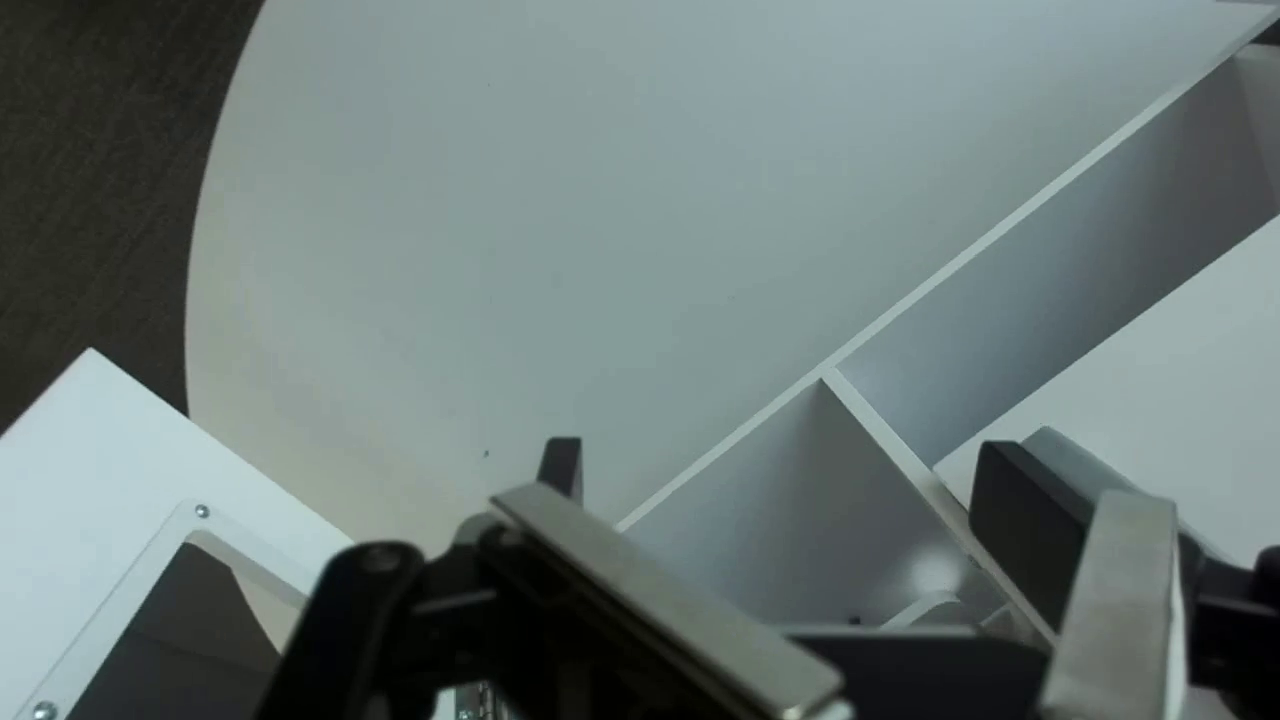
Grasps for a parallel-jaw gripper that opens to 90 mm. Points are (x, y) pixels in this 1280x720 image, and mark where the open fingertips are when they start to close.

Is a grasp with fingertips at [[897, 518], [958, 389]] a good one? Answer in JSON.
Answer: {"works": true}

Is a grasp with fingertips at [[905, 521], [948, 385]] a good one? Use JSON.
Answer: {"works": true}

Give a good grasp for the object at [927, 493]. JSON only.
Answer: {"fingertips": [[882, 461], [966, 459]]}

